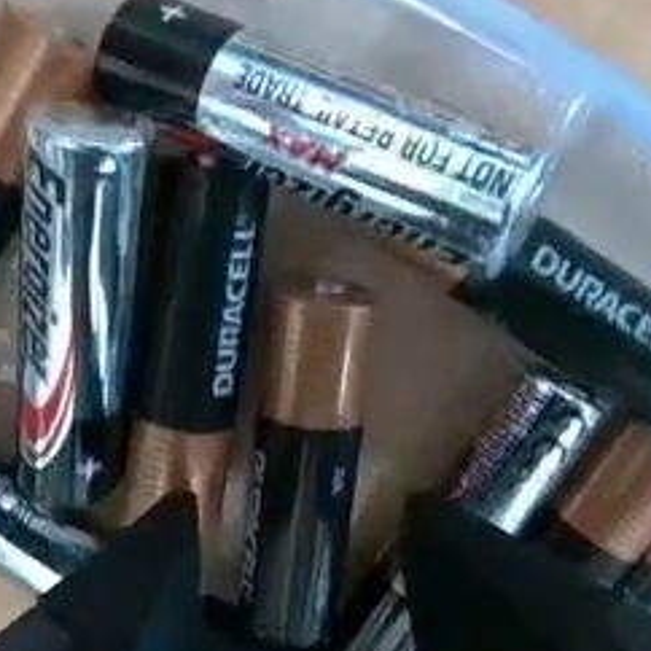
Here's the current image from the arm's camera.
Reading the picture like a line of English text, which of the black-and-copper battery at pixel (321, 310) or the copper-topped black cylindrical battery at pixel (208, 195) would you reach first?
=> the copper-topped black cylindrical battery
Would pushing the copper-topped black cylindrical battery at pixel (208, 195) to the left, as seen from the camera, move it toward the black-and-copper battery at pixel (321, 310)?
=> no
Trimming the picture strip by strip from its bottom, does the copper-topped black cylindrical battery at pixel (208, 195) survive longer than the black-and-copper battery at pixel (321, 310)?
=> yes
